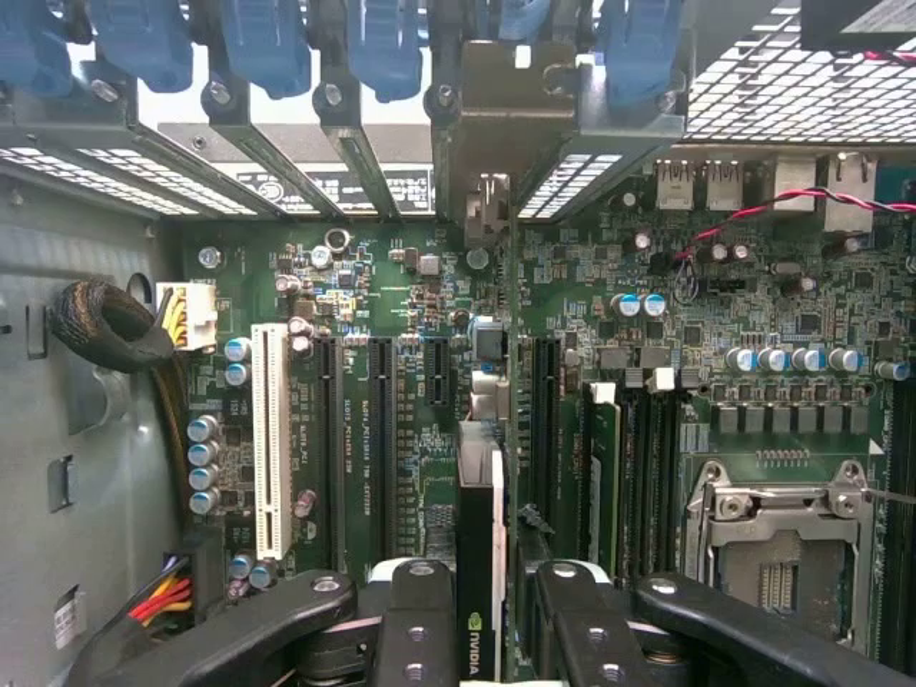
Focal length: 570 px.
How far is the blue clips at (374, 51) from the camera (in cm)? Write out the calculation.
Actual size ≈ 1.2 cm
Edges: (348, 52), (419, 50)
Size in pixels = sqrt((419 - 348)^2 + (52 - 50)^2) = 71 px
Distance = focal length * actual size / size in pixels = 570 * 1.2 / 71 = 9.6 cm
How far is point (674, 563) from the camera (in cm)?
21.9
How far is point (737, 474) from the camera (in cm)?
22.0
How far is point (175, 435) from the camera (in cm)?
20.9
